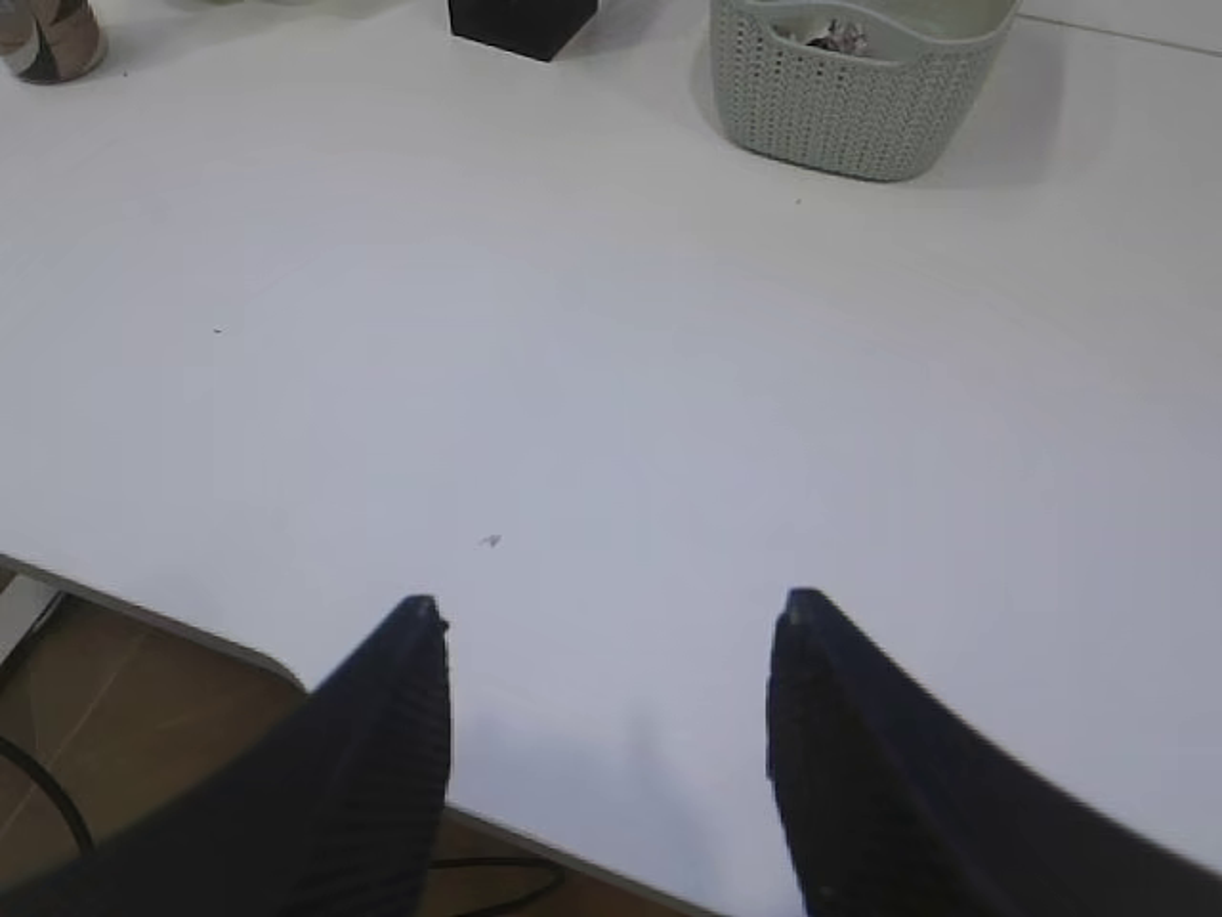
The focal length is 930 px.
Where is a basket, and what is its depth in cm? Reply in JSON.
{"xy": [875, 115], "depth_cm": 47.9}
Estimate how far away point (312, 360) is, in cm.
43.0
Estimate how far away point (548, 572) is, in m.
0.366
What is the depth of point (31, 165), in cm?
51.4
